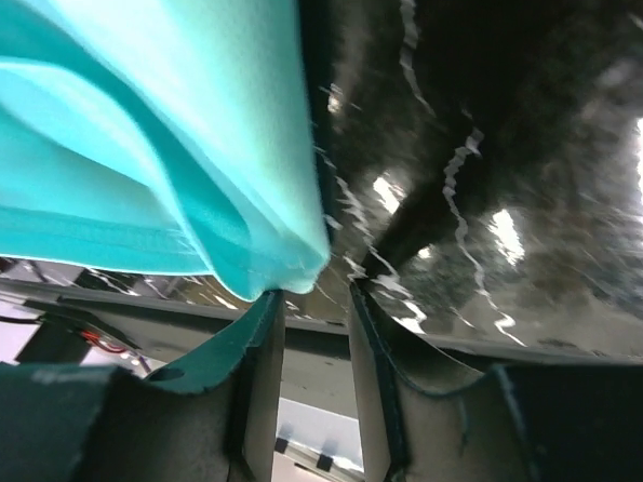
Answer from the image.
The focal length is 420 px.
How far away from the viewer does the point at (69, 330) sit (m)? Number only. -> 0.482
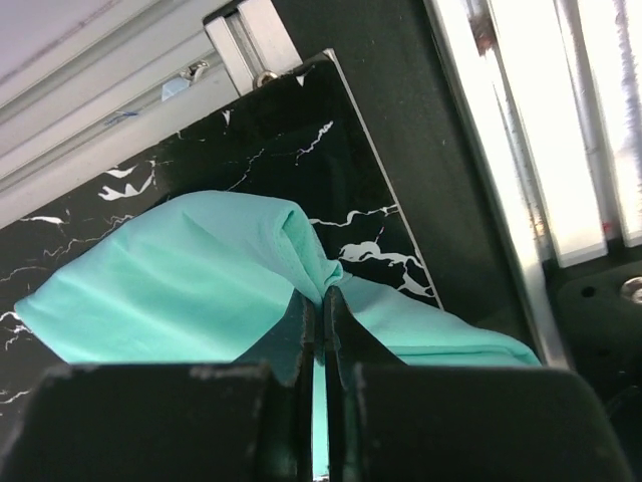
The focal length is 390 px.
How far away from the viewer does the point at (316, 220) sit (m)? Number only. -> 0.200
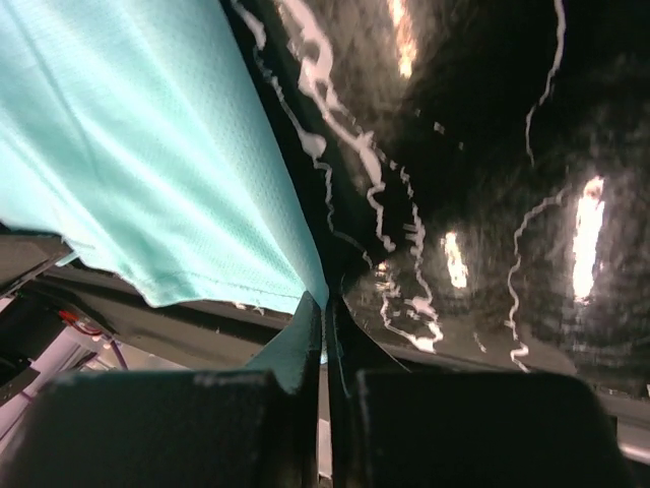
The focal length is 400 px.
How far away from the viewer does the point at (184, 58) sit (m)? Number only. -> 0.093
